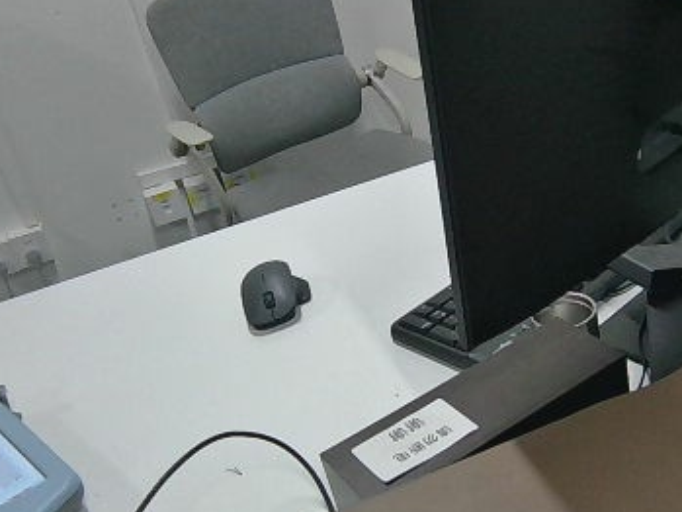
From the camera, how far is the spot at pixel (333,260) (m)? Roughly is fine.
Roughly 1.04 metres
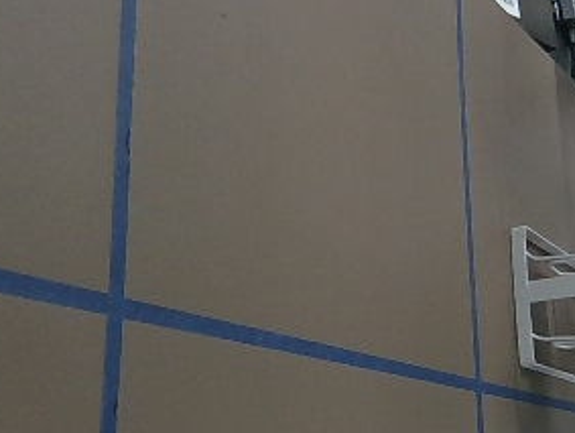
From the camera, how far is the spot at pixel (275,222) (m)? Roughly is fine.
Roughly 0.57 metres
